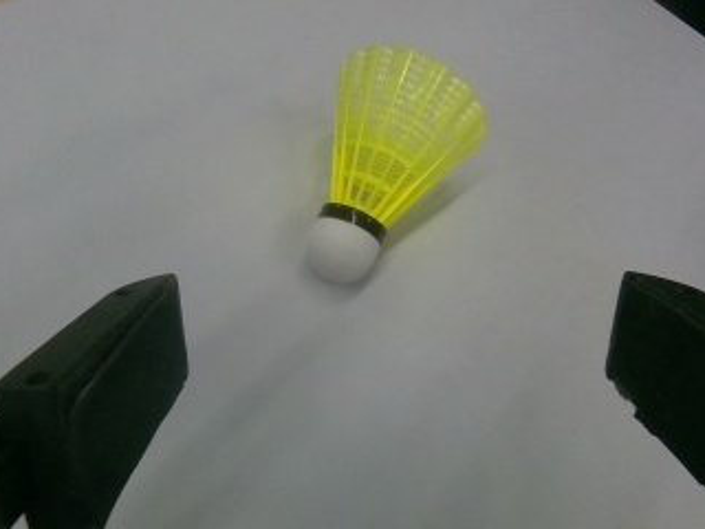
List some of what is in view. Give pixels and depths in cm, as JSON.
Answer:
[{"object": "shuttlecock", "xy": [388, 166], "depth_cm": 17.3}]

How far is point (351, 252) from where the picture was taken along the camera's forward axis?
0.169m

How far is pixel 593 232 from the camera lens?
23.2 centimetres

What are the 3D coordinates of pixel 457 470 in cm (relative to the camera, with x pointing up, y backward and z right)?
(-7.1, -16.4, 3.6)

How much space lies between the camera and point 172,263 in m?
0.173

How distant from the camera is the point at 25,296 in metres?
0.155

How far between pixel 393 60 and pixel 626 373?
131mm

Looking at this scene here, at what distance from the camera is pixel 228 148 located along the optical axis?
0.202 metres

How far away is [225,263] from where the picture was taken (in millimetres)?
178

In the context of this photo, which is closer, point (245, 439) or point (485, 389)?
point (245, 439)

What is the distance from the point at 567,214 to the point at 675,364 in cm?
17.8

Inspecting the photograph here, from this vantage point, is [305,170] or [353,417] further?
[305,170]

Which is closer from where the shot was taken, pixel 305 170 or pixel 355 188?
pixel 355 188

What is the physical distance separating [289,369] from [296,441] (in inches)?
0.95

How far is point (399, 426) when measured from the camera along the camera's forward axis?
0.166 m

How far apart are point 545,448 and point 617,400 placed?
0.042 metres

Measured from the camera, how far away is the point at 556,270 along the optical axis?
215mm

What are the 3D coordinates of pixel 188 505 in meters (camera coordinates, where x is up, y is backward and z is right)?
(-0.071, -0.140, -0.049)
